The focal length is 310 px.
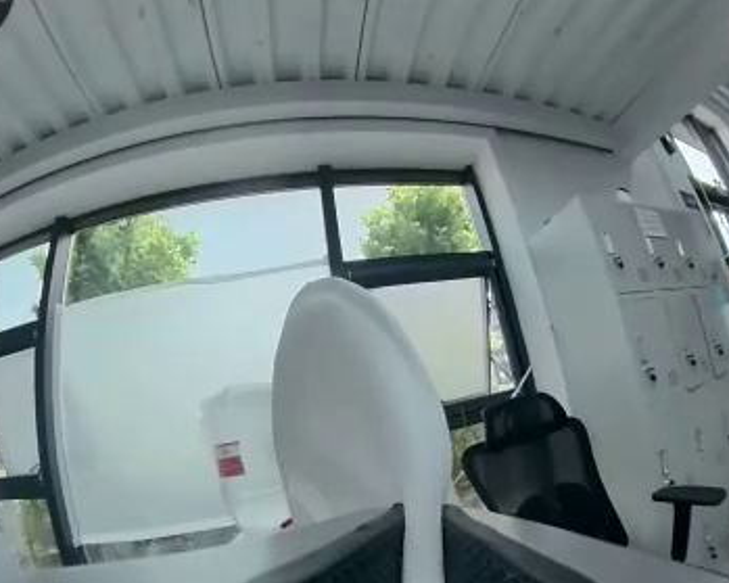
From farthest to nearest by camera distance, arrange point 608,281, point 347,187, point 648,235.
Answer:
point 347,187, point 648,235, point 608,281

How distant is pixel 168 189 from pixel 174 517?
5.942 ft

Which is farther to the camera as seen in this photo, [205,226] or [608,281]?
[205,226]

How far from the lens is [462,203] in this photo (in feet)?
6.77

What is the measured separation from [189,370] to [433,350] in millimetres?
1299

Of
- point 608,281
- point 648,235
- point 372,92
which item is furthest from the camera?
point 372,92

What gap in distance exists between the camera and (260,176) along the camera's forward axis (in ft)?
6.37

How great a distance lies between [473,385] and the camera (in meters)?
1.65

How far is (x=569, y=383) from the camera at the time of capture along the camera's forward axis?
126.0cm

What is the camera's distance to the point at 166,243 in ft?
5.84

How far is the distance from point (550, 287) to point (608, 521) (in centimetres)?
108.0

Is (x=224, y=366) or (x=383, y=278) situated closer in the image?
(x=224, y=366)

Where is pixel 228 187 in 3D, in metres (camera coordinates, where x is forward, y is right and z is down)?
(1.914, -0.829, -0.644)

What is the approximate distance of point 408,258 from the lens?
1792 mm

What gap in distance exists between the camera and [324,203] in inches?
71.90

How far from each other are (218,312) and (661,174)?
3715 mm

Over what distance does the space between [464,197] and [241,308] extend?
1560mm

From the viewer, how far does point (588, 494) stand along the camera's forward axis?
79.3 cm

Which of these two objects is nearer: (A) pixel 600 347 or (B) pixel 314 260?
(A) pixel 600 347

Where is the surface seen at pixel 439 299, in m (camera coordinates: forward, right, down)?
(1.804, 0.434, 0.043)

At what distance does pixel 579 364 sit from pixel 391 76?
73.79 inches

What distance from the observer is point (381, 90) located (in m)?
1.73

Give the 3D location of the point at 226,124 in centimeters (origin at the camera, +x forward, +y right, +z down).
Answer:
(165.6, -76.0, -91.4)
